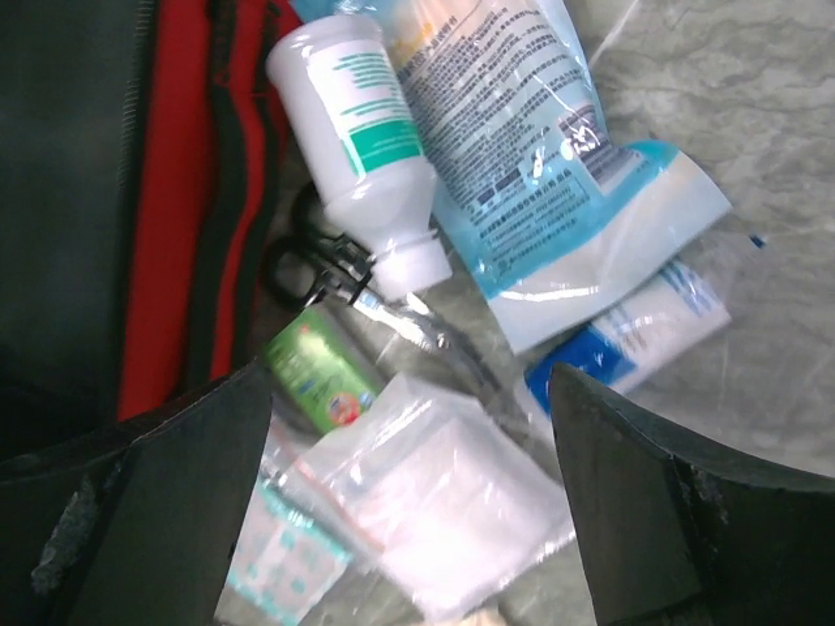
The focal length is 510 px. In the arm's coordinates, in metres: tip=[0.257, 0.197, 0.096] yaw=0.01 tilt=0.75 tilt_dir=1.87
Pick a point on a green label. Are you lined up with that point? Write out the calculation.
Green label: at (311, 361)
Where the gripper would land if lowered vertically: (464, 323)
Error right in the image ≈ -0.065 m
Error up in the image ≈ -0.018 m
Image right, in the arm's axes = (cos(yaw), sin(yaw)) = (cos(0.01), sin(0.01)) = (1.000, 0.010)
Image up, in the arm's axes = (-sin(yaw), cos(yaw)) = (-0.010, 1.000)
Move = error right × image right + error up × image up = -0.065 × (1.000, 0.010) + (-0.018) × (-0.010, 1.000) = (-0.065, -0.019) m
Target = tip + move = (0.257, 0.197) + (-0.065, -0.019) = (0.192, 0.178) m
Distance to move = √((-0.065)² + (-0.019)²) = 0.068 m
Lined up (within 0.02 m)? 0.068 ≥ 0.02, so no
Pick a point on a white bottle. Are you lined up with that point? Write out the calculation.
White bottle: at (332, 74)
Where the gripper would land if lowered vertically: (464, 323)
Error right in the image ≈ -0.038 m
Error up in the image ≈ 0.093 m
Image right, in the arm's axes = (cos(yaw), sin(yaw)) = (cos(0.01), sin(0.01)) = (1.000, 0.010)
Image up, in the arm's axes = (-sin(yaw), cos(yaw)) = (-0.010, 1.000)
Move = error right × image right + error up × image up = -0.038 × (1.000, 0.010) + 0.093 × (-0.010, 1.000) = (-0.039, 0.093) m
Target = tip + move = (0.257, 0.197) + (-0.039, 0.093) = (0.218, 0.290) m
Distance to move = √((-0.039)² + 0.093²) = 0.101 m
Lined up (within 0.02 m)? 0.101 ≥ 0.02, so no
